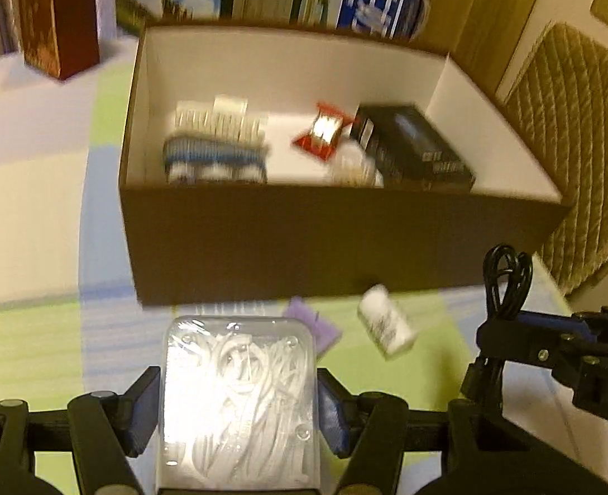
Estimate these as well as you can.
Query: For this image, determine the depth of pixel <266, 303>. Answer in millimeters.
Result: around 308 mm
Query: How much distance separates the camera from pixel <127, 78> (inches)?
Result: around 18 in
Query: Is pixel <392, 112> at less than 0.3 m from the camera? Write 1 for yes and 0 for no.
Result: 0
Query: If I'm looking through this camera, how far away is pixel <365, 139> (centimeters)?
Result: around 44 cm
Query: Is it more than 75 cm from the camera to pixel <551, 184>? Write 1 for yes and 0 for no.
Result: 0
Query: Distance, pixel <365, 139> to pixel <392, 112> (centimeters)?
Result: around 4 cm
